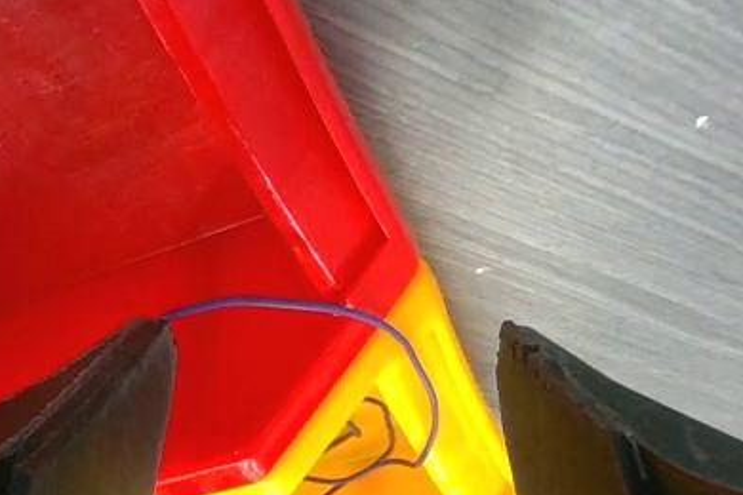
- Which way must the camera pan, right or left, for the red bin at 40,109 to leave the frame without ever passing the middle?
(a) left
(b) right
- (b)
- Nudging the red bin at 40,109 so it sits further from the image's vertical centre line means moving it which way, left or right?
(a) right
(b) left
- (b)
